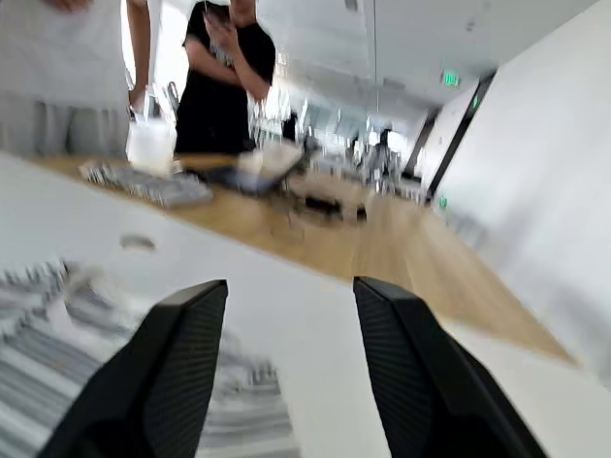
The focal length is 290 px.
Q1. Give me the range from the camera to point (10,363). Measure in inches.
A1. 8.4 inches from the camera.

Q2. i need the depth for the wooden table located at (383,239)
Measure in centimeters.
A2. I'd say 80.9 centimeters.

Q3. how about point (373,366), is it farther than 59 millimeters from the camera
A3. yep

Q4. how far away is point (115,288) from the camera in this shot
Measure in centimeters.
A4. It's 32.6 centimeters away.

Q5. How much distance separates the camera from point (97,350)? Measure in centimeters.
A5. Depth: 24.4 centimeters.

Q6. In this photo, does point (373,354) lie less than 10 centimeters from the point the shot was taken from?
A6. yep

